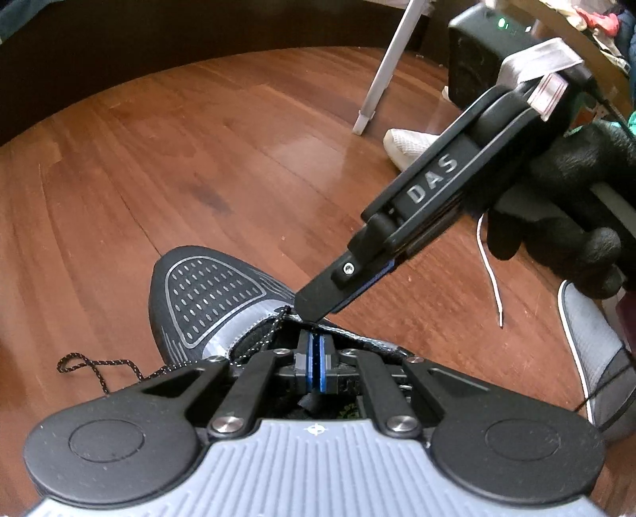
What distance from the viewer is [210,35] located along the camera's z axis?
0.49 m

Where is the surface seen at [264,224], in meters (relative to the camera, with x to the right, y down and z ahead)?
(-0.045, -0.036, 0.260)

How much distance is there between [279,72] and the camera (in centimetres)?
48.6

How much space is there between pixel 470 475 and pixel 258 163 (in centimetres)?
32.1

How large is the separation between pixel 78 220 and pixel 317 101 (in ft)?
1.27

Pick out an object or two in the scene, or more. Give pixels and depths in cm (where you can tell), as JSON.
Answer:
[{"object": "grey shoe", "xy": [588, 338]}, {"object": "white shoe", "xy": [405, 145], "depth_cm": 32.9}, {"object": "white furniture leg", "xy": [381, 72]}, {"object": "loose white lace", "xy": [492, 278]}]

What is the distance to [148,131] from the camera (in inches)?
12.29

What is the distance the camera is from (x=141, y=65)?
424 millimetres

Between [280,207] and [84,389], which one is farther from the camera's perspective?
[280,207]

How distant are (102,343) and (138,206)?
0.443ft

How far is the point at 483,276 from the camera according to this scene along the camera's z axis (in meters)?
0.28

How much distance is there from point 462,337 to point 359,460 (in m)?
0.23

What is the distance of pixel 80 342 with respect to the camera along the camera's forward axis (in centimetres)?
16.4

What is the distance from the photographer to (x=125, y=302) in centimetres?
19.1

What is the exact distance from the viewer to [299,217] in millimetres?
274

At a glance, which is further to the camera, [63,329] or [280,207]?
[280,207]

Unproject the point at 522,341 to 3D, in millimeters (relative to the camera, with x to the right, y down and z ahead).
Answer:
(214, 78, 246)

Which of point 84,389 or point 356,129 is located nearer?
point 84,389
